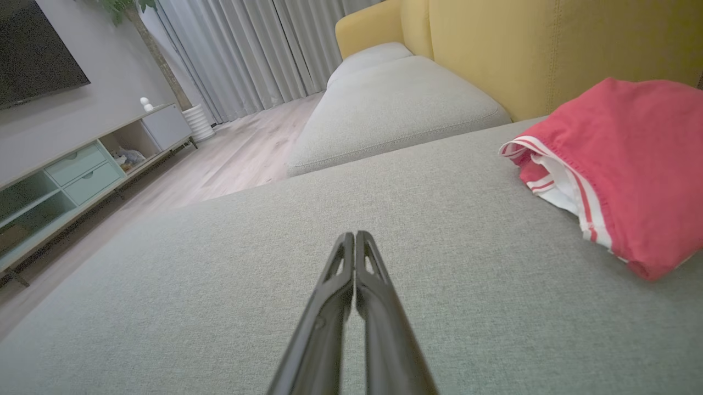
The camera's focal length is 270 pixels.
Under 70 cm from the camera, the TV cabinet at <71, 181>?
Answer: Nope
